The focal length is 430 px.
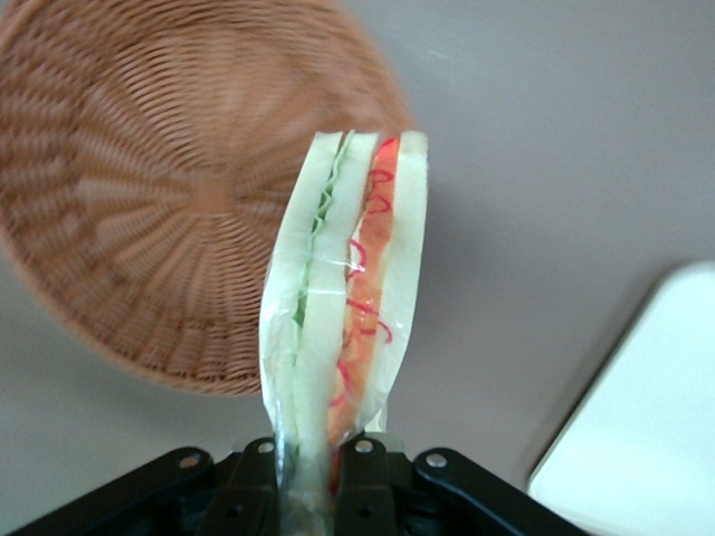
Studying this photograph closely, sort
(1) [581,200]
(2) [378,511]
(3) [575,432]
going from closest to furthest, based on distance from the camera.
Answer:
(2) [378,511] < (1) [581,200] < (3) [575,432]

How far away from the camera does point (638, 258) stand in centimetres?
33.1

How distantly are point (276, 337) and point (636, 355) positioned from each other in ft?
1.131

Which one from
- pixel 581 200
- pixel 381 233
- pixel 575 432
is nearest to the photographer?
pixel 381 233

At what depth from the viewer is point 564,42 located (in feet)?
0.932

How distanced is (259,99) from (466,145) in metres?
0.148

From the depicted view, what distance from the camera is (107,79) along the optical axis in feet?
0.975

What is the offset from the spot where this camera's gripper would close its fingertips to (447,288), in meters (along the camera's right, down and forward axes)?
(0.082, -0.040, 0.185)

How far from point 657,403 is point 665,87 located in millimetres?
256

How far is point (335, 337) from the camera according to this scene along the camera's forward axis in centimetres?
12.8

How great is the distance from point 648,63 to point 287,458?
0.330m

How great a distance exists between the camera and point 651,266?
0.333 m

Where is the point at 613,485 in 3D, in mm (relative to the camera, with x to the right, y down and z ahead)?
(238, 199, 404)

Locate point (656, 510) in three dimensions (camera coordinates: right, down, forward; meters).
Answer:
(0.282, 0.226, 0.411)

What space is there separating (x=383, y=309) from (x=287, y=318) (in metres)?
0.029

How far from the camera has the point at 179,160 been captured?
0.311m

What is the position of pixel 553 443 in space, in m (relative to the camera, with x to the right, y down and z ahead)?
(0.176, 0.155, 0.392)

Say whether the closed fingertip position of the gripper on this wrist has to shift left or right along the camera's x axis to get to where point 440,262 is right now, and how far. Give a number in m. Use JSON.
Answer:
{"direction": "right", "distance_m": 0.075}

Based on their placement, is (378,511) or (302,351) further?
(302,351)

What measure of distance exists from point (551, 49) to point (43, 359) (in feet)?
1.599

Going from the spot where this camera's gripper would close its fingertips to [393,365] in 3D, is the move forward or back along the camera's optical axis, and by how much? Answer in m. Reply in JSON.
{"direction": "back", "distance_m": 0.033}

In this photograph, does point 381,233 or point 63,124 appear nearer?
point 381,233

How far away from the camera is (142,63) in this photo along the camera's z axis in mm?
292

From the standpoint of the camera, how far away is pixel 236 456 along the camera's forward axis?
12.1cm

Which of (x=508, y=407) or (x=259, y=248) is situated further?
(x=508, y=407)

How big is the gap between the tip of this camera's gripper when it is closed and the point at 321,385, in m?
0.045

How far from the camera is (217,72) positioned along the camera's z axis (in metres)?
0.291
